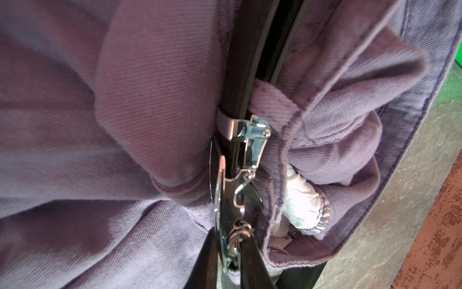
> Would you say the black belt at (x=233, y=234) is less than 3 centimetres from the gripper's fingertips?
yes
